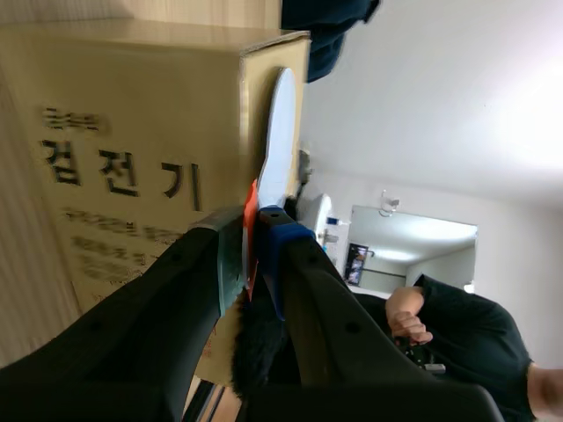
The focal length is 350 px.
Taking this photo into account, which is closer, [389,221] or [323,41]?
[323,41]

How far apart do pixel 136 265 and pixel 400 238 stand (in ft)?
8.62

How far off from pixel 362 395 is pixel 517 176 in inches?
87.53

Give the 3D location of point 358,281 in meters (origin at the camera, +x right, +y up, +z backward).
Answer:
(0.533, -0.544, -2.569)

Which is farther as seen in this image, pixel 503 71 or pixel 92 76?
pixel 503 71

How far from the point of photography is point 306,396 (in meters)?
0.04

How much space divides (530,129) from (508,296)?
1107 millimetres

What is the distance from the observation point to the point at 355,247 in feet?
8.31

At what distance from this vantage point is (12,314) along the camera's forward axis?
17.1 cm

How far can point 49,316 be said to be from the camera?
193 millimetres

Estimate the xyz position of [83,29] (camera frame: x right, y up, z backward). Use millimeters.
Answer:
(-81, 72, -135)

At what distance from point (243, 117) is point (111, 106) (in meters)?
0.05

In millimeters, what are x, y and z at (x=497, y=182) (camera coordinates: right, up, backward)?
(1226, 155, -1985)

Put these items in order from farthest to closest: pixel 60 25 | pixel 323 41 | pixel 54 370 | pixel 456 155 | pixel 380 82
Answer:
1. pixel 456 155
2. pixel 380 82
3. pixel 323 41
4. pixel 60 25
5. pixel 54 370

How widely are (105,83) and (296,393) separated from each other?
0.382ft

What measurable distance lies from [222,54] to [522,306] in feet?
8.22

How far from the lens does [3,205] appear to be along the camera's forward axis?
0.16 meters

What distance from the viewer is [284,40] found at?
144 mm

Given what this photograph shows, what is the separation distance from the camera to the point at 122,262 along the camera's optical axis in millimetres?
162

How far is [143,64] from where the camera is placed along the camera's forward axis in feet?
0.36

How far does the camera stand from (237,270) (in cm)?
11.5

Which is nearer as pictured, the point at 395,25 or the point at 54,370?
the point at 54,370

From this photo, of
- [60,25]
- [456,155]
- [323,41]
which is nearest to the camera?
[60,25]
